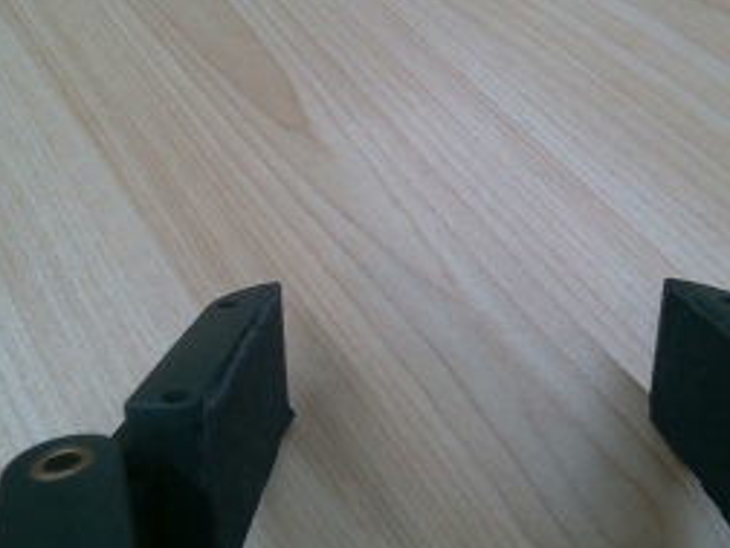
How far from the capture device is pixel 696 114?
0.137 metres

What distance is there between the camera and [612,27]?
15.4cm

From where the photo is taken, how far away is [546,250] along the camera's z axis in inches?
4.81

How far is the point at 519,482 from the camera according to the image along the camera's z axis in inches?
3.93

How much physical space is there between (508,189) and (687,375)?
0.061m

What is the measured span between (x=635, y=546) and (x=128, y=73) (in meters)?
0.148

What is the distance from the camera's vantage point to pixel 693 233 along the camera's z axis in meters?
0.121

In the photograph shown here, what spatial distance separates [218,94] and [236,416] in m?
0.102

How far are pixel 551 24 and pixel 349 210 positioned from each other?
0.076 metres

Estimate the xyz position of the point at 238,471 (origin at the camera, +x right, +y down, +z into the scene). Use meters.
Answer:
(-0.014, 0.022, 0.071)

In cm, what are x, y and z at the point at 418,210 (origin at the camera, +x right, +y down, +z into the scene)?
(1.1, -1.3, 13.0)

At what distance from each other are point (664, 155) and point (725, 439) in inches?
3.09

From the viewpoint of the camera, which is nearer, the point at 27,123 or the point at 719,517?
the point at 719,517

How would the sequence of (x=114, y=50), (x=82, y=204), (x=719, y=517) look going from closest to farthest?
(x=719, y=517) < (x=82, y=204) < (x=114, y=50)

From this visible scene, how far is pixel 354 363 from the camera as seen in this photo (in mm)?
113

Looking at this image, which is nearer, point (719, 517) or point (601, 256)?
point (719, 517)

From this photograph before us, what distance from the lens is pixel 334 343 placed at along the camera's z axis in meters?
0.116

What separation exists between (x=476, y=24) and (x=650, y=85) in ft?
0.150

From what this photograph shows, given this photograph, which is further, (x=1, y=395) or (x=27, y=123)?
(x=27, y=123)

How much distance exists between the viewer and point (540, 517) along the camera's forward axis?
0.318 ft

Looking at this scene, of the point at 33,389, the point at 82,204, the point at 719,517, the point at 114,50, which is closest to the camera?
the point at 719,517

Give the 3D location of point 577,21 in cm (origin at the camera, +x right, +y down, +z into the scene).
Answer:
(5.5, -6.4, 15.7)

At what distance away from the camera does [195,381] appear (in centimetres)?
6.7
